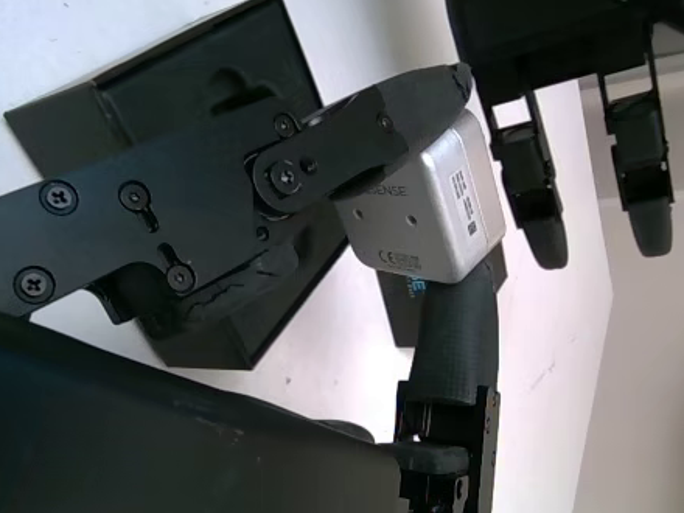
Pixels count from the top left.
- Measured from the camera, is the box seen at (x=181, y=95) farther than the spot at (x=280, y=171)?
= Yes
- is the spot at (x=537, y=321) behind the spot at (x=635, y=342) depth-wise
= No
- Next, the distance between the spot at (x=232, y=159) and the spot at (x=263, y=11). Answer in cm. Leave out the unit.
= 11.8
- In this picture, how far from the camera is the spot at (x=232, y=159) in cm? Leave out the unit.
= 8.9
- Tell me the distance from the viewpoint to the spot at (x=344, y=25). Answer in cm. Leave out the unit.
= 30.0
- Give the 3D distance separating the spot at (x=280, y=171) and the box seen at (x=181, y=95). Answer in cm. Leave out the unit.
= 8.5
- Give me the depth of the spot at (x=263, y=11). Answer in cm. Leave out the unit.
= 19.0
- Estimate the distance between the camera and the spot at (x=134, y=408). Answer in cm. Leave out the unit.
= 5.9
